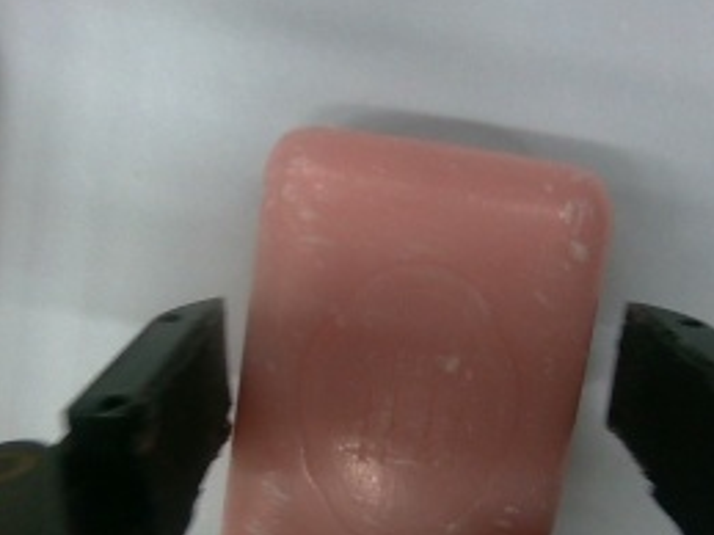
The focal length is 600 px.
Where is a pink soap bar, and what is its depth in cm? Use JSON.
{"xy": [431, 255], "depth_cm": 8.6}
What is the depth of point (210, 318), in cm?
8.9
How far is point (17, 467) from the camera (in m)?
0.063
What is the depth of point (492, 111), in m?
0.111
